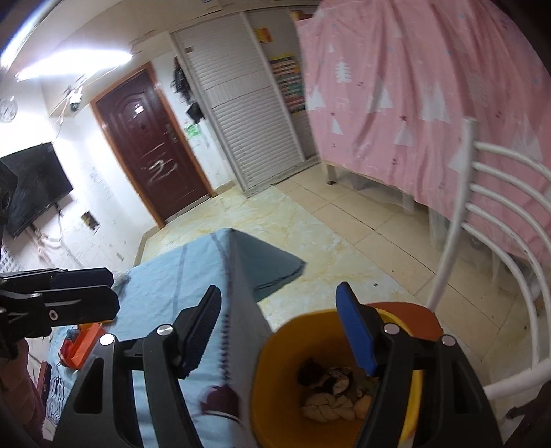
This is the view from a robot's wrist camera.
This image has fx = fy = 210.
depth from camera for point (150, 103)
183.9 cm.
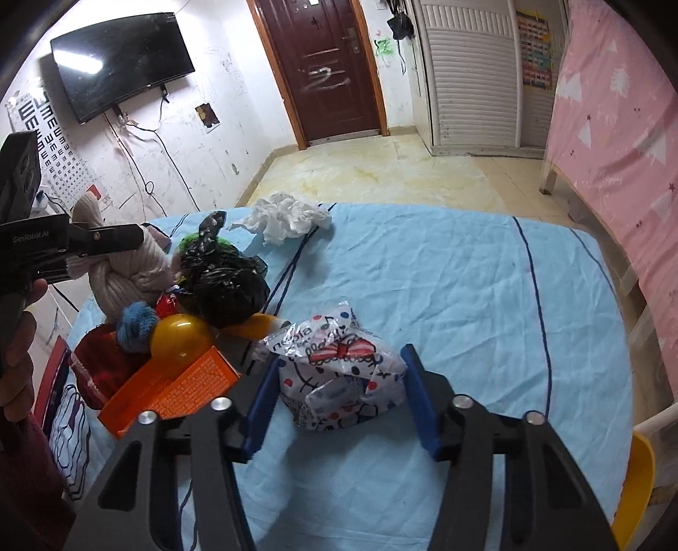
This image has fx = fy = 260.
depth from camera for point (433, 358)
12.3 cm.
